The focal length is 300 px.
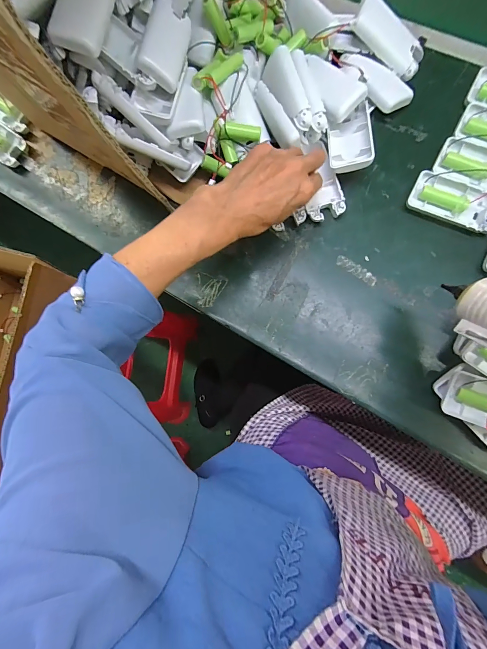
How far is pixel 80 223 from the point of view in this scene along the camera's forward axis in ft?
1.314

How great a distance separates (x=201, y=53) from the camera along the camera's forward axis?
0.351 metres

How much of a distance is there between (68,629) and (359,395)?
304 millimetres

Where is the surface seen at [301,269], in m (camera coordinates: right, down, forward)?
(0.069, -0.065, 0.366)

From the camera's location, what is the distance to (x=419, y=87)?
1.237 ft

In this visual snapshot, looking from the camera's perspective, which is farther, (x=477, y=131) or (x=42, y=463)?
(x=477, y=131)

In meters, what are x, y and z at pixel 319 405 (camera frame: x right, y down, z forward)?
(0.135, 0.147, 0.544)

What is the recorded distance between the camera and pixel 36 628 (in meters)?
0.106

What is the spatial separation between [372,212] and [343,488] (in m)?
0.319

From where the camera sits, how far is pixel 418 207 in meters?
0.346

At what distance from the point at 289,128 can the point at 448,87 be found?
0.696 ft

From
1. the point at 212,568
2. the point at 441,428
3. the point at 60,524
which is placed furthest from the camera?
the point at 441,428

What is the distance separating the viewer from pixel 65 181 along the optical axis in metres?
0.413

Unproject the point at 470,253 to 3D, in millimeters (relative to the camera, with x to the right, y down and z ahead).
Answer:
(248, -77, 341)

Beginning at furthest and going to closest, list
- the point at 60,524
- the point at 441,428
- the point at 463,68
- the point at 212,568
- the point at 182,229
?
the point at 463,68 → the point at 441,428 → the point at 182,229 → the point at 212,568 → the point at 60,524

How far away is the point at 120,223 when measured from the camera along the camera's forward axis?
40.2 cm

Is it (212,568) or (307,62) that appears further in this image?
(307,62)

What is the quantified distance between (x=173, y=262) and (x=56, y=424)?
15.4cm

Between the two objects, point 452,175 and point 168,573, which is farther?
point 452,175

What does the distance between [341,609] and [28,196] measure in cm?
54.3

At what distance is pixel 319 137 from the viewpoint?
0.353m

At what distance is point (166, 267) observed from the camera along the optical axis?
0.265 m

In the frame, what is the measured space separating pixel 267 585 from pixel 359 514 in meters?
0.160
